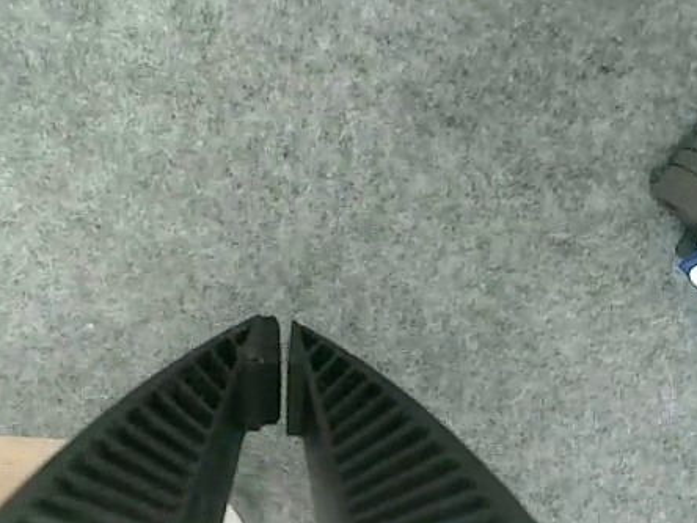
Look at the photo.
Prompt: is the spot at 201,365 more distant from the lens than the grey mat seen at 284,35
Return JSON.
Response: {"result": false}

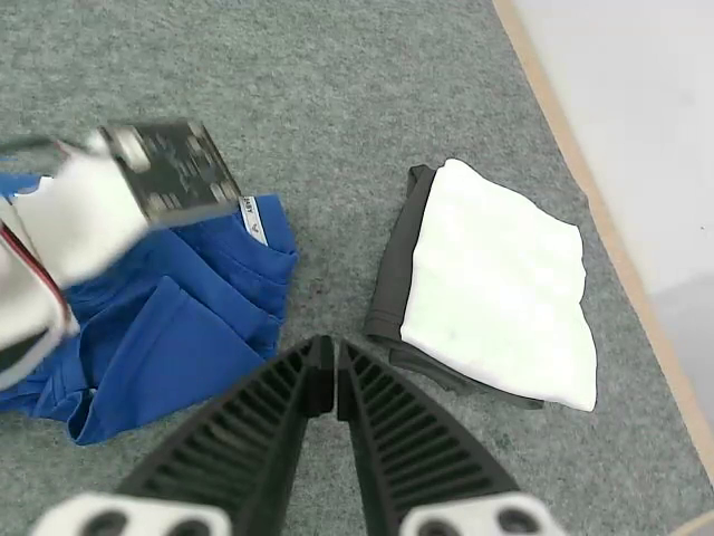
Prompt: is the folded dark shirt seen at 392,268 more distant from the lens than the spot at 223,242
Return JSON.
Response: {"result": true}

